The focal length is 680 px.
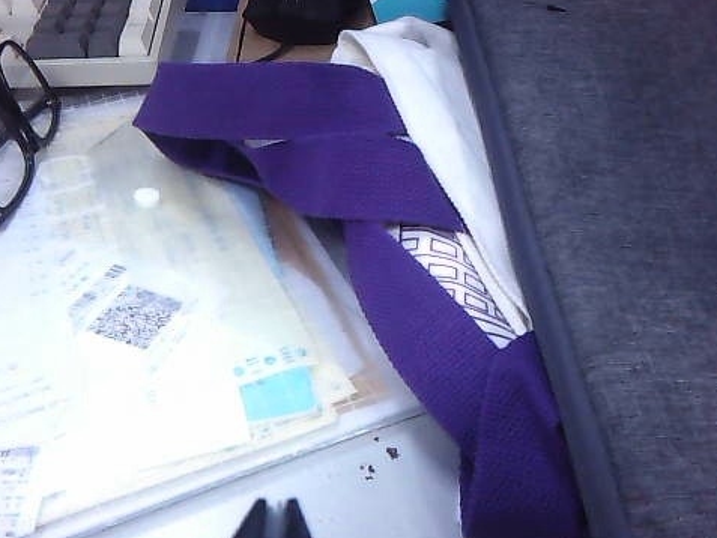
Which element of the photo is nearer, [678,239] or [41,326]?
[678,239]

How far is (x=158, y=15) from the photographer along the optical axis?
0.46 metres

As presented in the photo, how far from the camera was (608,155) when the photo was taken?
265 mm

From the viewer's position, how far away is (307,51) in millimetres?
447

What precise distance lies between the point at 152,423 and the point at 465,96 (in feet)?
0.65

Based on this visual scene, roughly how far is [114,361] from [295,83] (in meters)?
0.14

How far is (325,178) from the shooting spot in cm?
26.9

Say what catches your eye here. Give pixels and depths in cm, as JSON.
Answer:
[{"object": "pale keyboard", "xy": [17, 17], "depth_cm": 44.7}]

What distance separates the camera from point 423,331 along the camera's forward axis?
0.24m

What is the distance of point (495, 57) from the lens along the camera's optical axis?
301 mm

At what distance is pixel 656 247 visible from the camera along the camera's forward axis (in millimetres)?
236

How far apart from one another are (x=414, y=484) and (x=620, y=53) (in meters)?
0.21

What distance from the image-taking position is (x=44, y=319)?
0.29 m

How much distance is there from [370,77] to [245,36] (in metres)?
0.20

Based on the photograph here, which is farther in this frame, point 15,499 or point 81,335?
point 81,335

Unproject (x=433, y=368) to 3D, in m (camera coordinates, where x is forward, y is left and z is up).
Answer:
(0.232, -0.025, -0.034)

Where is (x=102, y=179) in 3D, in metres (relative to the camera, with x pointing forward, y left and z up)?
(0.364, 0.138, 0.048)

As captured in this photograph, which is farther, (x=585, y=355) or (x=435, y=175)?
(x=435, y=175)
